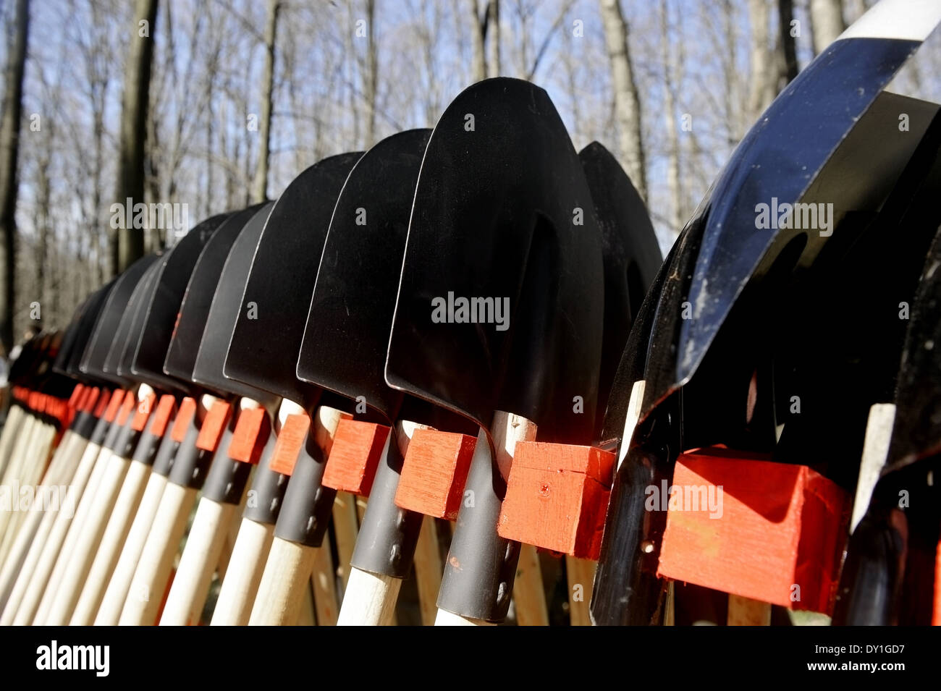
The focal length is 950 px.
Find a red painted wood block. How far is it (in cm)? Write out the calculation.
Location: (753, 528)
Opposite edges: (648, 495), (840, 556)
Apparent size = √((840 - 648)² + (556 - 495)²) = 201 px
True size ≈ 11.5 cm
Depth = focal length × true size / apparent size = 950 × 11.5 / 201 = 54.4 cm
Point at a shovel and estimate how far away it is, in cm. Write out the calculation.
Location: (517, 273)
Opposite edges: (488, 619), (510, 82)
Apparent size = √((510 - 488)² + (619 - 82)²) = 537 px
True size ≈ 42.1 cm
Depth = focal length × true size / apparent size = 950 × 42.1 / 537 = 74.5 cm
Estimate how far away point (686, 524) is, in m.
0.56
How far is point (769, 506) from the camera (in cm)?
53.6
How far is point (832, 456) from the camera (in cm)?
56.7
